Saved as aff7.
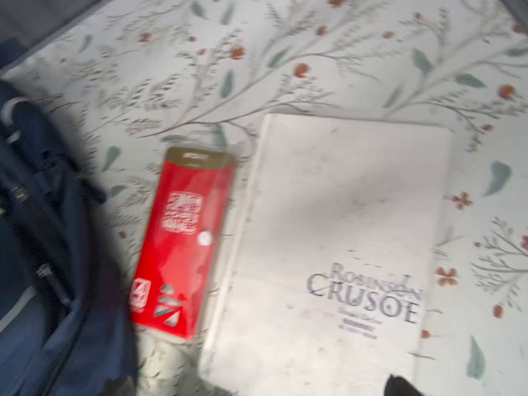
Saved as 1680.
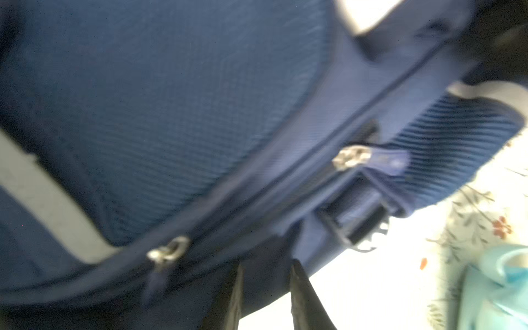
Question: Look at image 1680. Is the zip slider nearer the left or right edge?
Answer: right

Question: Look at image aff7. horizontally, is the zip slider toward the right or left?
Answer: left

